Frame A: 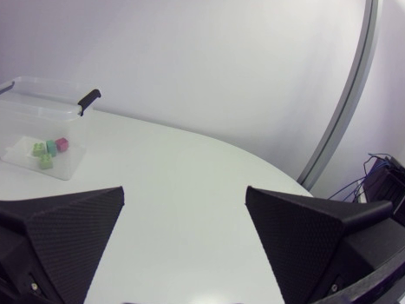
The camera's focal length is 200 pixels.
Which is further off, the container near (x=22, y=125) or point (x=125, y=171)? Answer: Point (x=125, y=171).
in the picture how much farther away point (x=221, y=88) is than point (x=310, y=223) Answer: 25.9 inches.
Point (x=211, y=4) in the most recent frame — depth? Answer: 21.3 inches.
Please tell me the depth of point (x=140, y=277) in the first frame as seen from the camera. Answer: 10.3 inches.
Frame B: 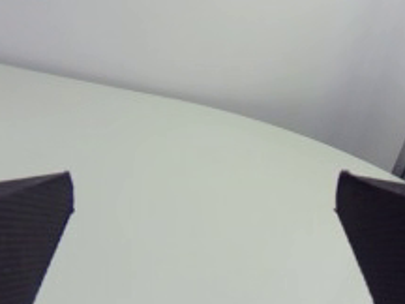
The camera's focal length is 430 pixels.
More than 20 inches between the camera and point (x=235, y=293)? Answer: No.
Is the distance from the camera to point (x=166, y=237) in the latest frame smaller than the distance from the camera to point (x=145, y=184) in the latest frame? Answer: Yes.
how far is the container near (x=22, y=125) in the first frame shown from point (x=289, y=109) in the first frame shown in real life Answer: 35.5 inches.
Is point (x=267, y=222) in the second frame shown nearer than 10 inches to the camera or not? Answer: No.
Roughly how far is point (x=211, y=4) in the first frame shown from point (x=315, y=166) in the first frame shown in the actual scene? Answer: 27.2 inches.
